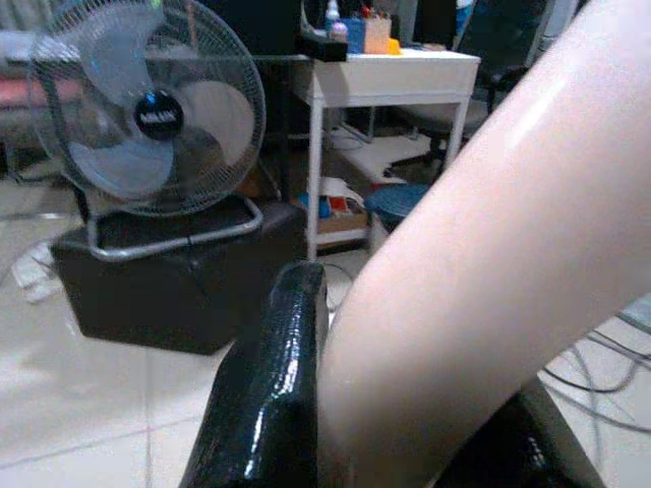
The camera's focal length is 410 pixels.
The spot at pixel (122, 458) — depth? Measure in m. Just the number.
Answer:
0.785
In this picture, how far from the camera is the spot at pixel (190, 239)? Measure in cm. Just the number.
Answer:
88.1
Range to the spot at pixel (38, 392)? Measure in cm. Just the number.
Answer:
87.9
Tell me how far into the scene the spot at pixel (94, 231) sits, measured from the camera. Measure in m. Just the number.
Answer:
0.893
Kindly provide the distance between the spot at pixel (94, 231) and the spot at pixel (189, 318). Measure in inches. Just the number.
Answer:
11.0
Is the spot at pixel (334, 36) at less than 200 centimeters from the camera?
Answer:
Yep.
